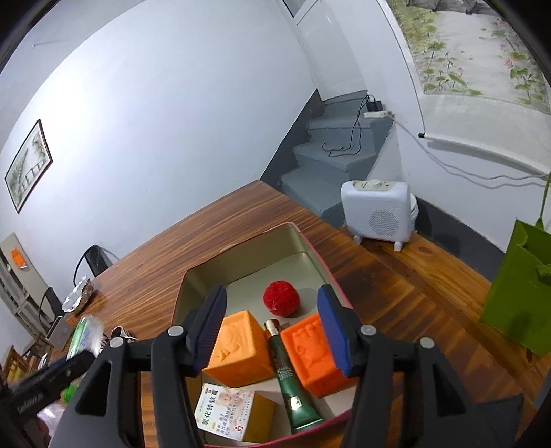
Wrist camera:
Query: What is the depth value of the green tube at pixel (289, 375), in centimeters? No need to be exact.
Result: About 15 cm
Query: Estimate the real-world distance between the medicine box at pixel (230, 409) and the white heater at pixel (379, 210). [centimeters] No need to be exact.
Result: About 63 cm
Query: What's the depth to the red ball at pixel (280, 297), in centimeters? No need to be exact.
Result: About 22 cm
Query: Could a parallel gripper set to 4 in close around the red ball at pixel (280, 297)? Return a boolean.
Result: True
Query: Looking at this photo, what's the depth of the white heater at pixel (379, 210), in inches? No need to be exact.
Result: About 23 in
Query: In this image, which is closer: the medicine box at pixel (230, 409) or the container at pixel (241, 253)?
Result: The medicine box
